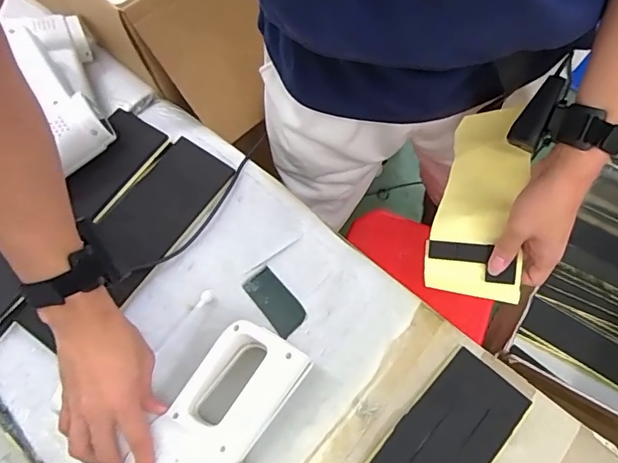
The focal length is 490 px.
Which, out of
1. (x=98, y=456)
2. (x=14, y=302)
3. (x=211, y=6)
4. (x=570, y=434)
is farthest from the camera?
(x=211, y=6)

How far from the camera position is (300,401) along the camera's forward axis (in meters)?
0.540

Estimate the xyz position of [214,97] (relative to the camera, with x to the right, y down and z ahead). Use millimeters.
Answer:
(-135, -193, 713)

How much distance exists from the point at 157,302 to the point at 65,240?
0.193 metres

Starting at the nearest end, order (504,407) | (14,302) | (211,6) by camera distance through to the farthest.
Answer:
(14,302), (211,6), (504,407)

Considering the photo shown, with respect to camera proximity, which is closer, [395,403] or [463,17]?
[463,17]

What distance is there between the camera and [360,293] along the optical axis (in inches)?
23.00

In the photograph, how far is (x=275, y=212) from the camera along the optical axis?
0.632 meters

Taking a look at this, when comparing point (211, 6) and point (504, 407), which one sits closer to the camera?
point (211, 6)

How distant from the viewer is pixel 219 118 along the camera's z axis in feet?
2.385

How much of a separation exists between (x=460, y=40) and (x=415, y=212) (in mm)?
761

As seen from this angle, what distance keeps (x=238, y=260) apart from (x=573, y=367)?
1.091m

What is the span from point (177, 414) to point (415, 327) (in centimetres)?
27.2

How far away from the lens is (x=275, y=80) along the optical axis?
23.03 inches

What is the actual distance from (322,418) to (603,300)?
3.616 ft

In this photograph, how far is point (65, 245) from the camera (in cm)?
41.9

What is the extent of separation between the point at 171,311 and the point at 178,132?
10.08 inches

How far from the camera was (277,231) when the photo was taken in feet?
2.047

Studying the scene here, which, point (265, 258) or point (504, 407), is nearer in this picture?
point (265, 258)

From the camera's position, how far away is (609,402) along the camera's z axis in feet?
3.929

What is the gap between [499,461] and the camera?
0.497 metres

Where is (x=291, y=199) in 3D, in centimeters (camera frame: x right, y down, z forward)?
(-2.2, -4.2, 63.5)

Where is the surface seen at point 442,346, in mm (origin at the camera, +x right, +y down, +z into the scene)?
(152, 132, 551)
